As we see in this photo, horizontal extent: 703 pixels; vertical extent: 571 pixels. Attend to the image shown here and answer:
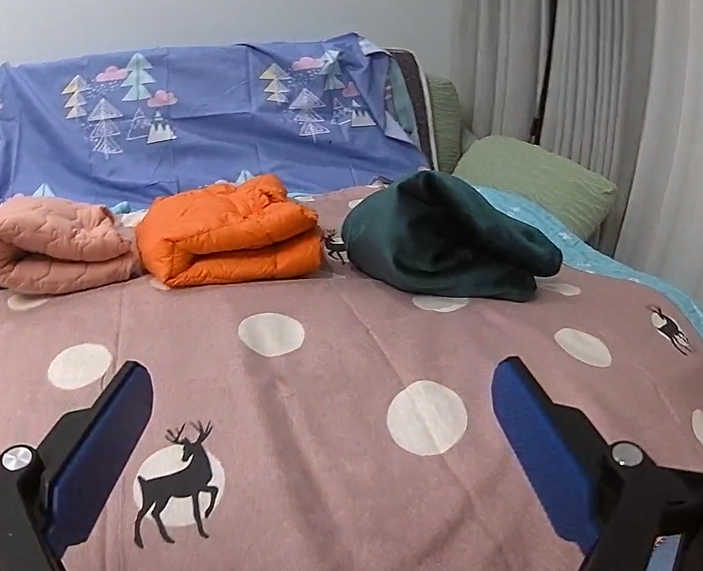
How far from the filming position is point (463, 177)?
4.260ft

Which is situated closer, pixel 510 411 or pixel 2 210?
pixel 510 411

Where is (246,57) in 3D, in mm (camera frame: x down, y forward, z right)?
(-687, 1184, -315)

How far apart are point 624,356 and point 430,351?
0.21 m

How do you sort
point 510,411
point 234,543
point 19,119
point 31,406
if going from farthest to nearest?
point 19,119 > point 31,406 > point 234,543 > point 510,411

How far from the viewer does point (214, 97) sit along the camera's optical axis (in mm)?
1155

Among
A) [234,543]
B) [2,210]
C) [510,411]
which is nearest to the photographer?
[510,411]

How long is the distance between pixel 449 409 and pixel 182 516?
0.703 ft

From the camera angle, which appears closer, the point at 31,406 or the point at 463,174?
the point at 31,406

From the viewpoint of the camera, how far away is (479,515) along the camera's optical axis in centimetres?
25.5

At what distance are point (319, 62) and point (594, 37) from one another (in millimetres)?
815

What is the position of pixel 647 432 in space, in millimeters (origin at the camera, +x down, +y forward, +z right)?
(133, 307, 257)

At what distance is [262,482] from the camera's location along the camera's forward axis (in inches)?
11.20

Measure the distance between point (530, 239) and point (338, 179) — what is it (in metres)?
0.81

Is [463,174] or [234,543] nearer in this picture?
[234,543]

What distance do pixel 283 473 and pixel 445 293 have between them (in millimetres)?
288

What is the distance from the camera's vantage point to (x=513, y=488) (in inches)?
10.64

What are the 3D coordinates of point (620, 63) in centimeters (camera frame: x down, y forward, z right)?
(-53.6, 86.0, 69.0)

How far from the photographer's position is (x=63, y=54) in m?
1.05

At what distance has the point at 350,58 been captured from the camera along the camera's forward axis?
1258 millimetres

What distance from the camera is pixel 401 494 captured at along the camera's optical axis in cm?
27.6

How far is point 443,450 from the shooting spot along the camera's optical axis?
0.999ft

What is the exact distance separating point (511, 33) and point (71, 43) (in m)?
1.46
